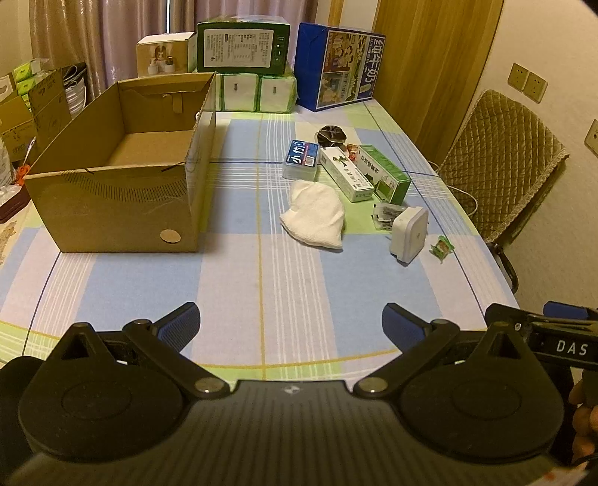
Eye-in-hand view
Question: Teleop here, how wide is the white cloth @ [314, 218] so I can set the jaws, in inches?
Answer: 3.0

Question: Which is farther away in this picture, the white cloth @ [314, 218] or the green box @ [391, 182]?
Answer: green box

